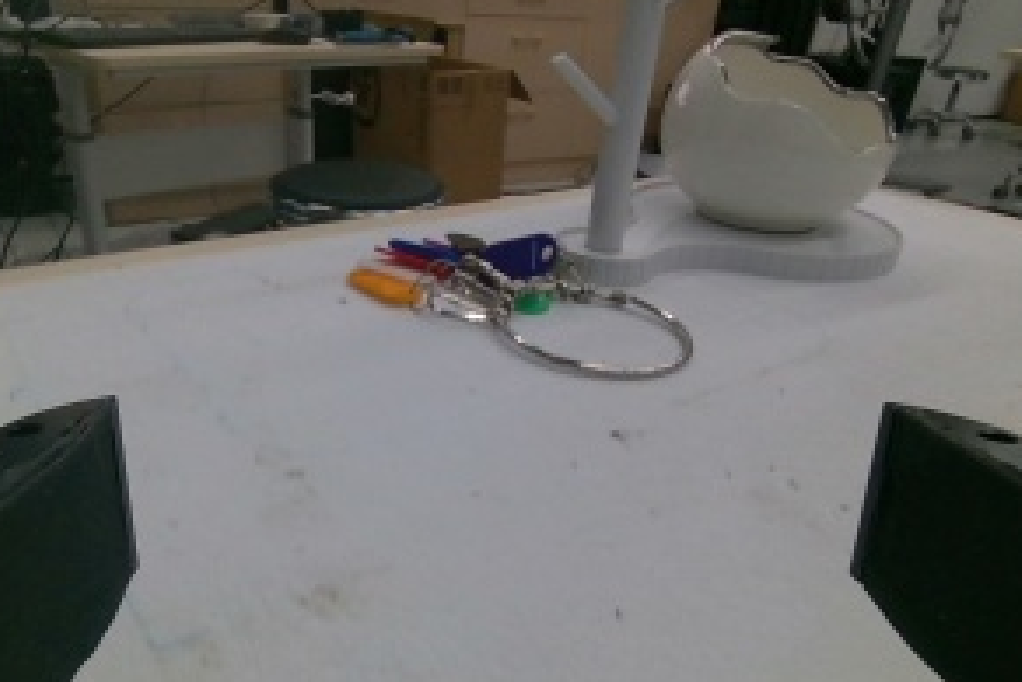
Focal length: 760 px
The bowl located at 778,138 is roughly twelve centimetres across.
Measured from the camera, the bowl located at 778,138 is forty-one centimetres away.
